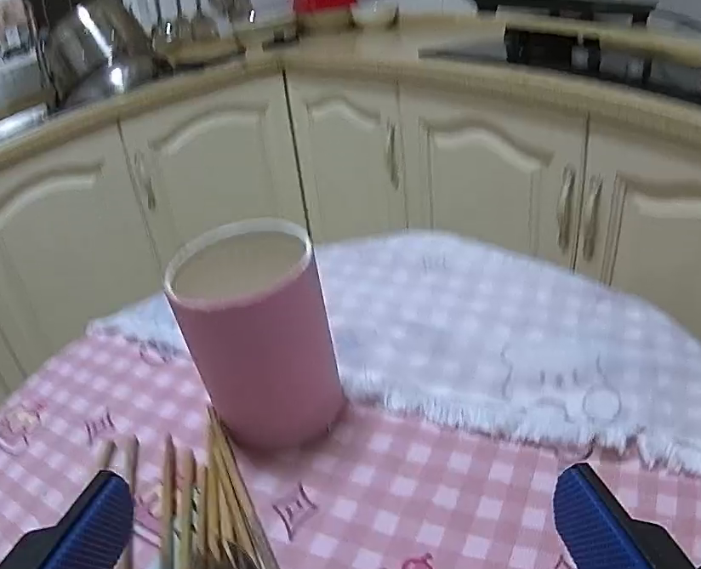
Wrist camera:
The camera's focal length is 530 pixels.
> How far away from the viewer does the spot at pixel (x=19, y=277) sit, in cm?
Roughly 100.6 cm from the viewpoint.
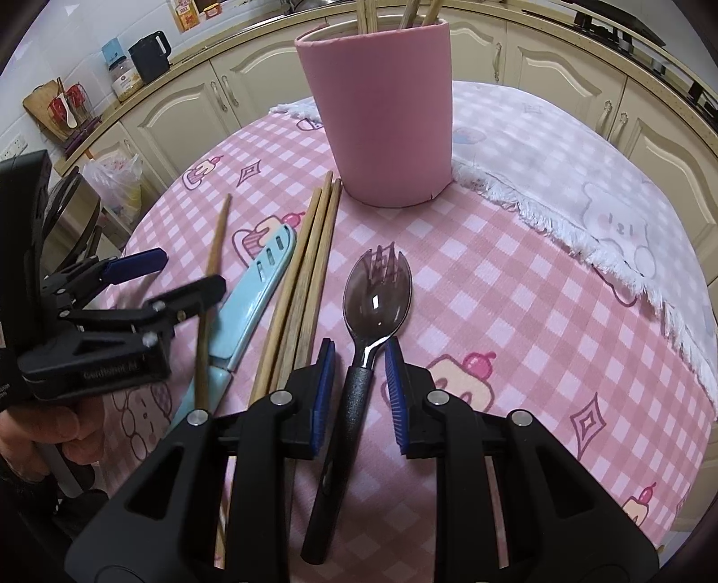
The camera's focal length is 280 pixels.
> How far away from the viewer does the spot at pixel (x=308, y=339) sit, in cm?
Roughly 13.6 cm from the viewpoint.
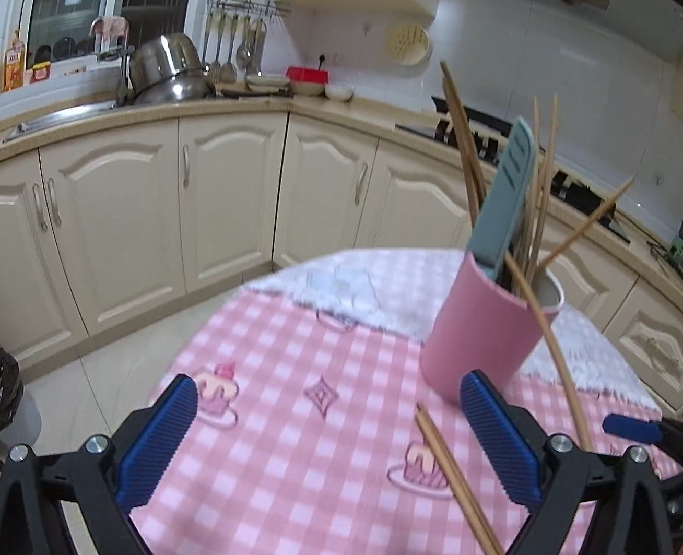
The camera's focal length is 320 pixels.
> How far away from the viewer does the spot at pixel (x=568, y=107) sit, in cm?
Roughly 88.9 cm from the viewpoint.
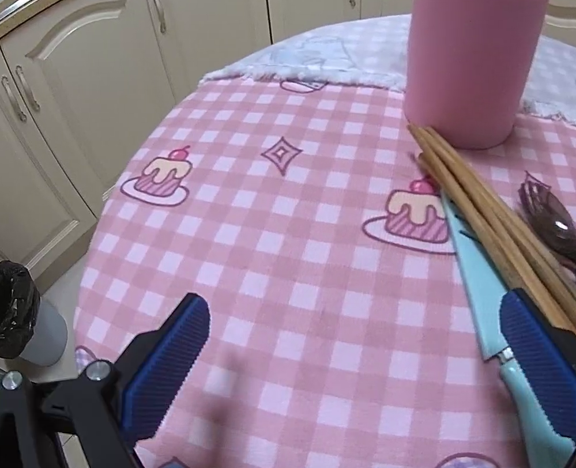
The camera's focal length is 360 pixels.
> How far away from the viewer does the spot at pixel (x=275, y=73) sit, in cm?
Roughly 27.0 cm from the viewpoint.
